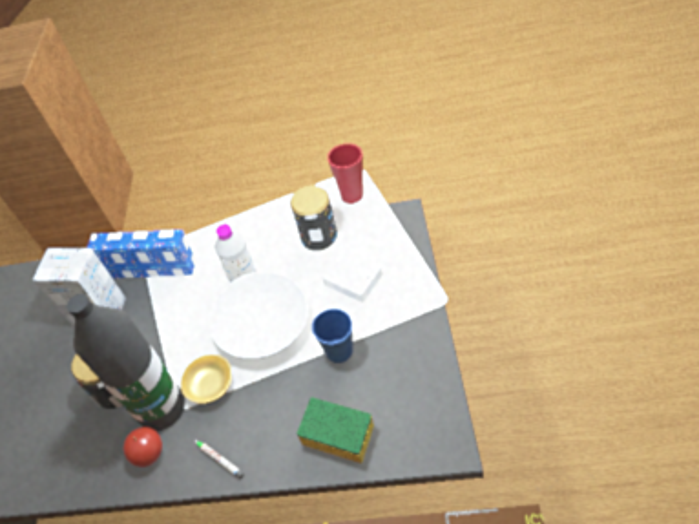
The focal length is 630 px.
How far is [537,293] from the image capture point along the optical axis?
1976mm

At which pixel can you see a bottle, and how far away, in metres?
(232, 252), 1.105 metres

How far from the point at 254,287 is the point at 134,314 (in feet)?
0.804

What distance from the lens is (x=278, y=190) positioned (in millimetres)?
2392

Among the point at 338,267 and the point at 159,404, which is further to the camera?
the point at 338,267

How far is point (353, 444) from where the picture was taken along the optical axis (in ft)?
3.043

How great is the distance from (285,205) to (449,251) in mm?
941

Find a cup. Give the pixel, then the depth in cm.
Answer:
(347, 176), 119.7 cm

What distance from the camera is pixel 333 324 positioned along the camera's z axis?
1.050 metres

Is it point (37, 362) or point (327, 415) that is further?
point (37, 362)

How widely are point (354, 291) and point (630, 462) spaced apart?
96.8 centimetres

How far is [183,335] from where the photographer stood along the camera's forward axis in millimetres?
1126

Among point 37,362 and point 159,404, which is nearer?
point 159,404

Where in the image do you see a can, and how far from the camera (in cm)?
(314,218), 112.9 cm

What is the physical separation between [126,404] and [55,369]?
0.882ft

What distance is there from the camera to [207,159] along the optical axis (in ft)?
8.402

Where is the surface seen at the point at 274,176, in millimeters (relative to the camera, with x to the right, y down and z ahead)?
(-294, -334, 2445)

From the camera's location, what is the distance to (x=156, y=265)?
3.898 ft

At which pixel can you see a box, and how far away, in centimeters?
(77, 278), 103.7 centimeters

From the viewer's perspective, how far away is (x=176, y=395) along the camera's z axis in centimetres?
100.1

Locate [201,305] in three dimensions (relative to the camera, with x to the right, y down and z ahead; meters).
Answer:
(-0.277, 0.082, 1.161)
